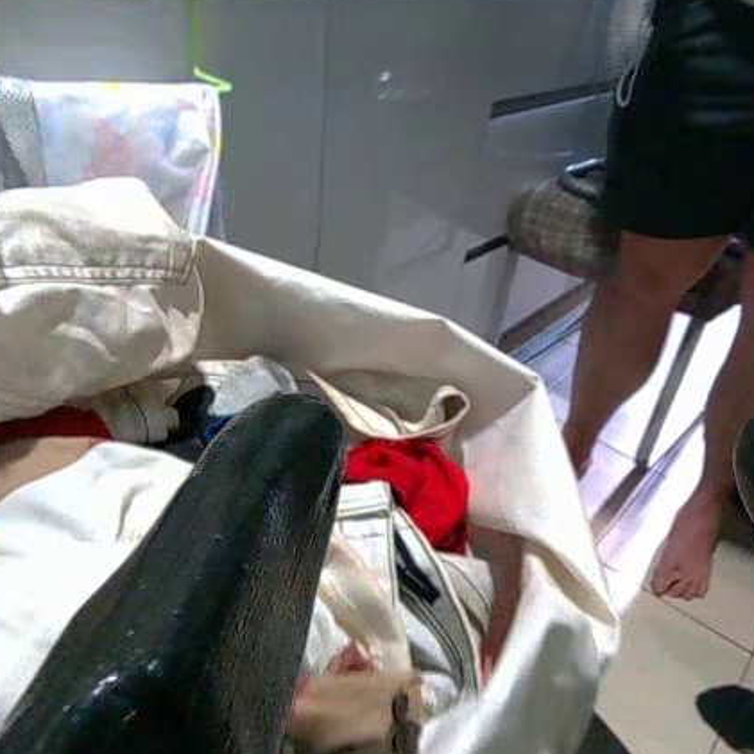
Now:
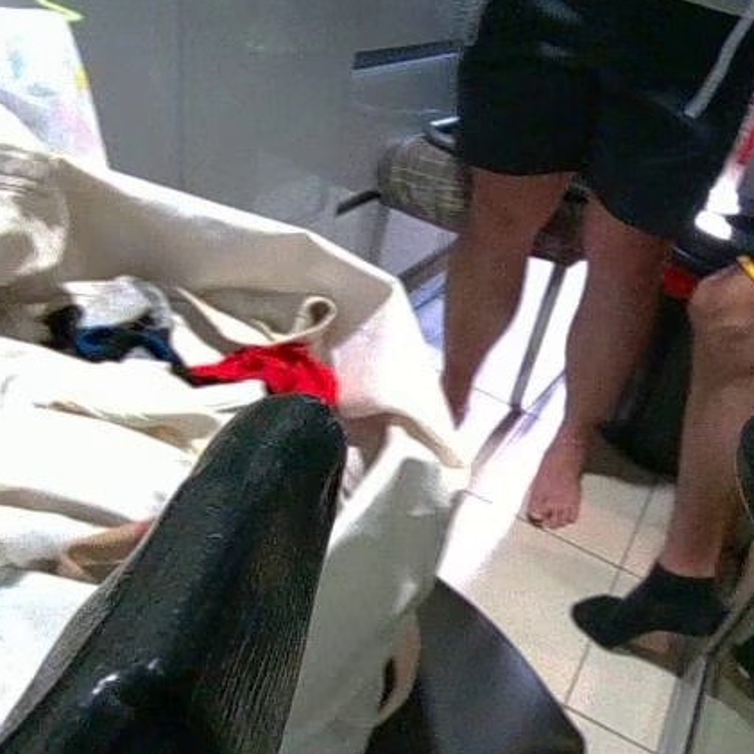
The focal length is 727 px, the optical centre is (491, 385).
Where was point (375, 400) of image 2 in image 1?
[510, 517]
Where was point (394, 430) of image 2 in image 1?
[533, 563]
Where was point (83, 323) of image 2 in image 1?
[211, 408]
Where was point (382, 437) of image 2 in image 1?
[518, 568]
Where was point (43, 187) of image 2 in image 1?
[182, 275]
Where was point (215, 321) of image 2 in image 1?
[343, 407]
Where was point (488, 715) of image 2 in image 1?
out of view
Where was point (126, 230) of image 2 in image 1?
[259, 310]
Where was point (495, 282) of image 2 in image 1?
[634, 339]
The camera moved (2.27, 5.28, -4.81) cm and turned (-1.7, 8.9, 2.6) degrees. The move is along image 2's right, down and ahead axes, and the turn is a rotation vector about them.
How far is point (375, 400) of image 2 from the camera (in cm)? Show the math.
Match in image 1: (510, 517)
Lens distortion: small
With the camera's turn undone = (510, 517) rotated by (1.7, -8.9, -2.6) degrees = (402, 497)
Parallax in y = 497 - 400 = 97 px
Pixels from centre = 497 - 385 = 112 px
Depth = (focal length × move down - pixels from centre × move ahead) / parallax = (727 × 5.28 - 112 × (-4.81)) / 97 = (3838.56 - (-538.72)) / 97 = 4377.28 / 97 = 45.1 cm
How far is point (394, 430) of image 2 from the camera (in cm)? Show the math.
Match in image 1: (533, 563)
Lens distortion: small
With the camera's turn undone = (533, 563) rotated by (1.7, -8.9, -2.6) degrees = (427, 541)
Parallax in y = 541 - 430 = 111 px
Pixels from centre = 541 - 385 = 156 px
Depth = (focal length × move down - pixels from centre × move ahead) / parallax = (727 × 5.28 - 156 × (-4.81)) / 111 = (3838.56 - (-750.36)) / 111 = 4588.92 / 111 = 41.3 cm
